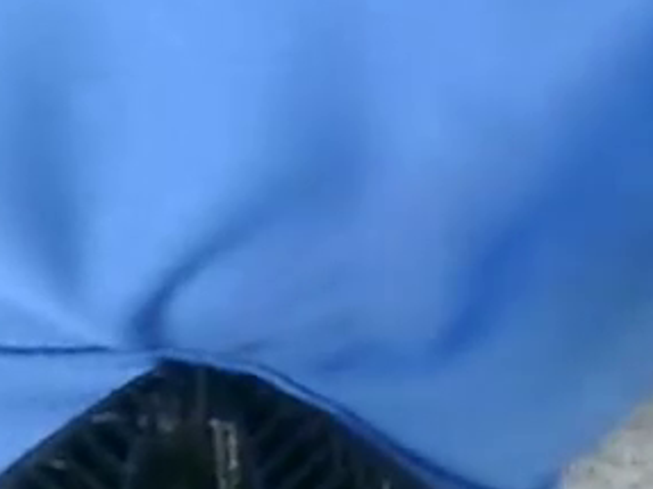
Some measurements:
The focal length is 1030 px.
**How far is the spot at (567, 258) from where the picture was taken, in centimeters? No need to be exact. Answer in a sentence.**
Looking through the camera, the spot at (567, 258) is about 11 cm away.

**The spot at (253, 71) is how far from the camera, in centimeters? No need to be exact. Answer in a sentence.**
Looking through the camera, the spot at (253, 71) is about 10 cm away.

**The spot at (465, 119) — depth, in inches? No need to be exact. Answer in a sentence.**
The spot at (465, 119) is at a depth of 4 in.

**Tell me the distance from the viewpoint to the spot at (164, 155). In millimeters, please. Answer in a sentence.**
In this image, the depth of the spot at (164, 155) is roughly 105 mm.

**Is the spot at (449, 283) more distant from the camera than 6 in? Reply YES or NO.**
NO.

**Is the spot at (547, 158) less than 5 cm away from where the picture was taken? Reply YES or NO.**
NO.

